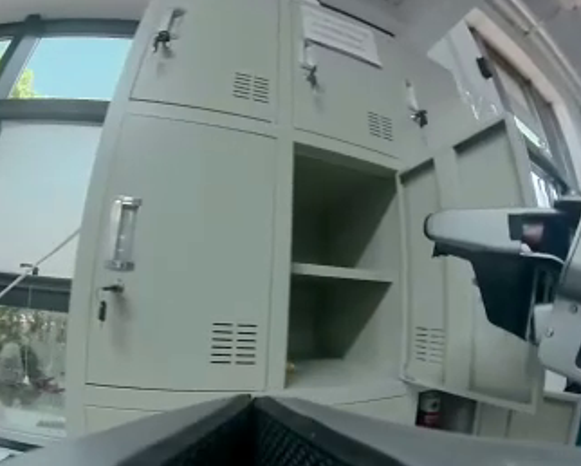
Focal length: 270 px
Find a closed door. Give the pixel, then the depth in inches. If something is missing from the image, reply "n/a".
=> (183, 260), 14.6 in
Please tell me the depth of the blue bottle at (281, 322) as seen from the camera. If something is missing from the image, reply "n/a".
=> n/a
